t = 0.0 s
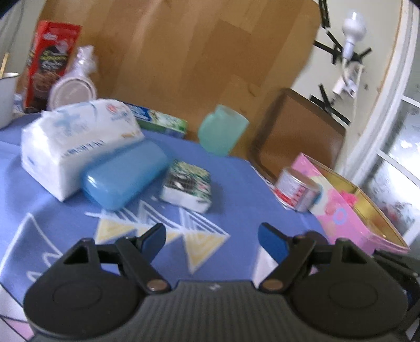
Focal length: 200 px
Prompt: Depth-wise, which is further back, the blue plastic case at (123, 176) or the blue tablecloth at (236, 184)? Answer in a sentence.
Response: Out of the blue plastic case at (123, 176) and the blue tablecloth at (236, 184), the one further from the camera is the blue tablecloth.

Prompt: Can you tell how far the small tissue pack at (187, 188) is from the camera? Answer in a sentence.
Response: From the viewpoint of this photo, the small tissue pack at (187, 188) is 220 millimeters away.

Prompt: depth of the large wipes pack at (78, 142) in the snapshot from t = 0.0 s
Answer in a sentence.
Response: By my estimate, the large wipes pack at (78, 142) in the snapshot from t = 0.0 s is 155 millimeters from the camera.

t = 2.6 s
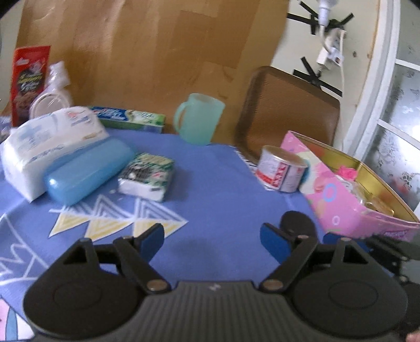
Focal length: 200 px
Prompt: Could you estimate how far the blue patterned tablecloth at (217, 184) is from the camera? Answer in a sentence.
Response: The blue patterned tablecloth at (217, 184) is at a depth of 291 millimeters.

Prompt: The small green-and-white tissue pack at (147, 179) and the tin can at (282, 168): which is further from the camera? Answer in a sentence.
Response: Comparing how far the small green-and-white tissue pack at (147, 179) and the tin can at (282, 168) are from the camera, the farther is the tin can.

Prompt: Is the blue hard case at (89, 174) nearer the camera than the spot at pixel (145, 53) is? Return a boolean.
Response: true

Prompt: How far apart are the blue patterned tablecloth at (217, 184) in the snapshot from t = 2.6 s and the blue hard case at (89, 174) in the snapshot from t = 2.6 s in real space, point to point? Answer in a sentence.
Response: The actual distance between the blue patterned tablecloth at (217, 184) in the snapshot from t = 2.6 s and the blue hard case at (89, 174) in the snapshot from t = 2.6 s is close to 180 millimeters.

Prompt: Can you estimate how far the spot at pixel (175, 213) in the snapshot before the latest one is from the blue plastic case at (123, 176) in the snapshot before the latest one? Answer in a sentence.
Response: The spot at pixel (175, 213) in the snapshot before the latest one lies at a distance from the blue plastic case at (123, 176) in the snapshot before the latest one of about 69 millimeters.

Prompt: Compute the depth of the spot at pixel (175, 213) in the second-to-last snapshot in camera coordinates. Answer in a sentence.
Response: The estimated depth of the spot at pixel (175, 213) in the second-to-last snapshot from the camera is 210 millimeters.

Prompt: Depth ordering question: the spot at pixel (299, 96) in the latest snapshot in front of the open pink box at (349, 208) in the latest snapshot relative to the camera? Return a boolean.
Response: false

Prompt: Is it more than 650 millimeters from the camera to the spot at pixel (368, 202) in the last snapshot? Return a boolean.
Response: false

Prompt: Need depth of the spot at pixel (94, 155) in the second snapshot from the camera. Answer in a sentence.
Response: Looking through the camera, the spot at pixel (94, 155) in the second snapshot is about 209 millimeters away.

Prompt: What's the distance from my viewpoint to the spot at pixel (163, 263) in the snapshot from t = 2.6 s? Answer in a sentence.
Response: Along the camera's viewing axis, the spot at pixel (163, 263) in the snapshot from t = 2.6 s is 152 millimeters out.

